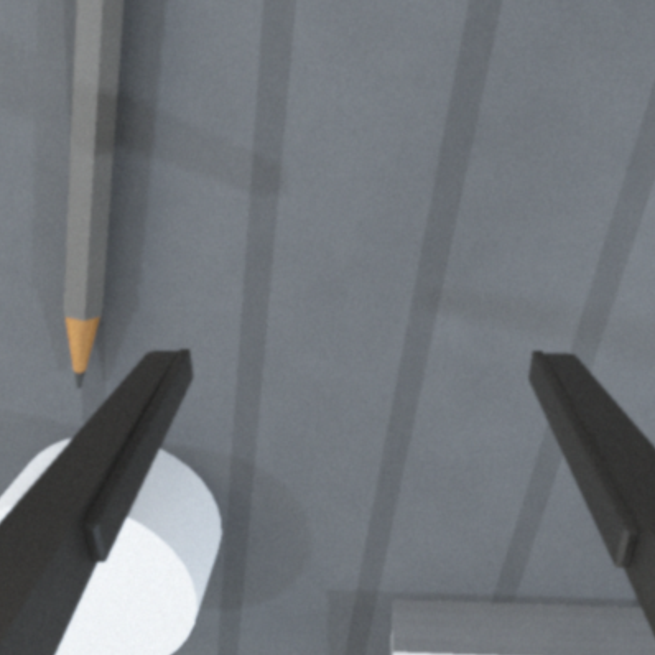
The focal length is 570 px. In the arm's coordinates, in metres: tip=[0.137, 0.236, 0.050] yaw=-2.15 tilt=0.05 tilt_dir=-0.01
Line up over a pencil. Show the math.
Pencil: pixel (94, 102)
Going straight down, the gripper lands at: (366, 271)
Gap right in the picture ≈ -0.054 m
Gap up in the picture ≈ 0.039 m
Picture right, in the arm's axes = (cos(yaw), sin(yaw)) = (cos(-2.15), sin(-2.15)) = (-0.547, -0.837)
Picture up, in the arm's axes = (-sin(yaw), cos(yaw)) = (0.837, -0.547)
Move = gap right × picture right + gap up × picture up = -0.054 × (-0.547, -0.837) + 0.039 × (0.837, -0.547) = (0.062, 0.024) m
Target = tip + move = (0.137, 0.236) + (0.062, 0.024) = (0.199, 0.260) m
Distance to move = √(0.062² + 0.024²) = 0.066 m
Lined up already (within 0.02 m)? 0.066 ≥ 0.02, so no
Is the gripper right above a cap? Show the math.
Cap: pixel (140, 568)
Going straight down, the gripper lands at: (366, 271)
Gap right in the picture ≈ -0.054 m
Gap up in the picture ≈ -0.069 m
Picture right, in the arm's axes = (cos(yaw), sin(yaw)) = (cos(-2.15), sin(-2.15)) = (-0.547, -0.837)
Picture up, in the arm's axes = (-sin(yaw), cos(yaw)) = (0.837, -0.547)
Move = gap right × picture right + gap up × picture up = -0.054 × (-0.547, -0.837) + (-0.069) × (0.837, -0.547) = (-0.028, 0.083) m
Target = tip + move = (0.137, 0.236) + (-0.028, 0.083) = (0.109, 0.319) m
Distance to move = √((-0.028)² + 0.083²) = 0.088 m
Lined up (within 0.02 m)? 0.088 ≥ 0.02, so no
